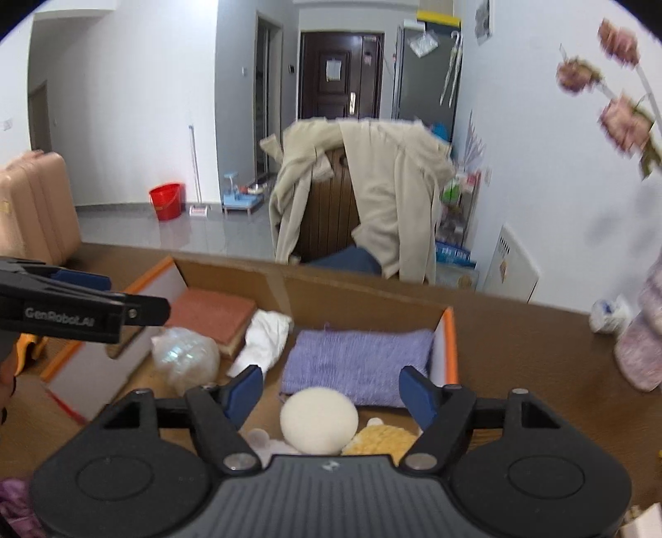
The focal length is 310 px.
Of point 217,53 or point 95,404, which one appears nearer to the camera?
point 95,404

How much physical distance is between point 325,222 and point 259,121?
113.56 inches

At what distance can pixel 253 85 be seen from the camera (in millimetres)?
2561

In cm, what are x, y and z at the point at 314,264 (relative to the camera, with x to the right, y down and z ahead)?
(-5.1, -9.7, 87.0)

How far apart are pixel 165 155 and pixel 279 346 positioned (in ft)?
9.561

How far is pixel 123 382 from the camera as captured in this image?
0.852 ft

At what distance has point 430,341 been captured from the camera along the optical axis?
28.3 cm

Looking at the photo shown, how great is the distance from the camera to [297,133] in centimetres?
83.9

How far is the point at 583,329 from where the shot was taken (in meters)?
0.367

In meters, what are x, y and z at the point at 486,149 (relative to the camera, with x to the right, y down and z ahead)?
(0.844, -0.819, 1.390)

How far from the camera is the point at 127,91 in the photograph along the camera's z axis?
6.456 ft

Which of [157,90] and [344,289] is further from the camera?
[157,90]

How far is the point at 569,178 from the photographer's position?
62.3 centimetres

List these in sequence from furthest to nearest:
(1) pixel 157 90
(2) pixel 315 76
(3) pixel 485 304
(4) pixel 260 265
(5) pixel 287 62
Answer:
(2) pixel 315 76
(5) pixel 287 62
(1) pixel 157 90
(4) pixel 260 265
(3) pixel 485 304

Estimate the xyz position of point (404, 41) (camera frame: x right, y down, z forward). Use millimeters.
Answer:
(599, -2161, 1855)

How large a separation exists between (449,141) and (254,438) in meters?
2.718

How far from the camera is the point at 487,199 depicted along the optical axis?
137.2cm

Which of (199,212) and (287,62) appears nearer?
(199,212)

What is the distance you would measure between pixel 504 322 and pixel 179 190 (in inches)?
114.40

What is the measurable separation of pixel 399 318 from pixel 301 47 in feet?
15.347

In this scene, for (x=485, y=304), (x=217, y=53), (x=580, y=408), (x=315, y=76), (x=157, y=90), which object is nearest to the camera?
(x=580, y=408)

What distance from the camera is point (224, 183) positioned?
257.5 cm

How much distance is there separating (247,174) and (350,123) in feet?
8.330
